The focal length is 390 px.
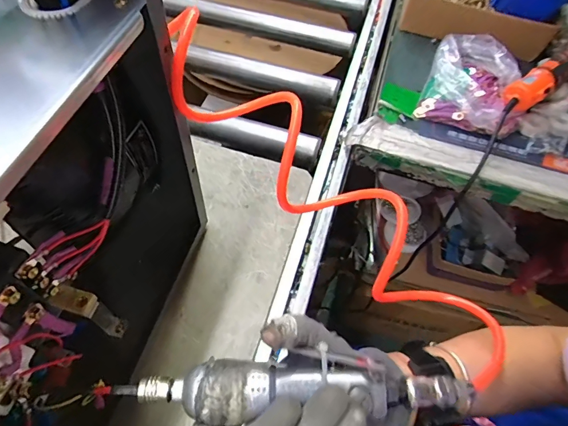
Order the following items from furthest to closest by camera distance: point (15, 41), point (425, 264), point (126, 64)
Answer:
point (425, 264), point (126, 64), point (15, 41)

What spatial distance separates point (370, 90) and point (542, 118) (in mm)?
266

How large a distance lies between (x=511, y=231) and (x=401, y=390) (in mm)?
719

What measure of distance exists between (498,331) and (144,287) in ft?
1.196

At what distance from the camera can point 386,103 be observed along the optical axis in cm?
61.0

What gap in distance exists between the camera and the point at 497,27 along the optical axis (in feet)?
2.290

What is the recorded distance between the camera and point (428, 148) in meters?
0.568

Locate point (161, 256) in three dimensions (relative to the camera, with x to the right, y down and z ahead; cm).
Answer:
(-14.4, 5.1, 45.5)

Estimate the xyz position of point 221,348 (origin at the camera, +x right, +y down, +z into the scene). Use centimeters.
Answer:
(-6.9, 15.0, 42.9)

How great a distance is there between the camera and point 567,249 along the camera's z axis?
0.783 m

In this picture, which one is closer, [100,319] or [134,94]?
[134,94]

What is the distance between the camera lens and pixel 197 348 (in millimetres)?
426

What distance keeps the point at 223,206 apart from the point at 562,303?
820 millimetres

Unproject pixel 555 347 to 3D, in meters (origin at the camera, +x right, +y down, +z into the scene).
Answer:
(0.240, 0.119, 0.343)

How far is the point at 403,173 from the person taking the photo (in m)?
0.591

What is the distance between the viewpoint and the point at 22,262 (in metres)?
0.261

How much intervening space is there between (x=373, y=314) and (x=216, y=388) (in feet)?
2.640

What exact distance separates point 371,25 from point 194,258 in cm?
60.6

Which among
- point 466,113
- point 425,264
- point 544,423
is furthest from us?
point 425,264

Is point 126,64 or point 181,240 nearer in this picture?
point 126,64

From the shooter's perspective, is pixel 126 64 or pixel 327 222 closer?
pixel 126 64

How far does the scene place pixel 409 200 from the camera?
0.977 metres

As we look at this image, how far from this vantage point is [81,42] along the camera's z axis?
0.881ft
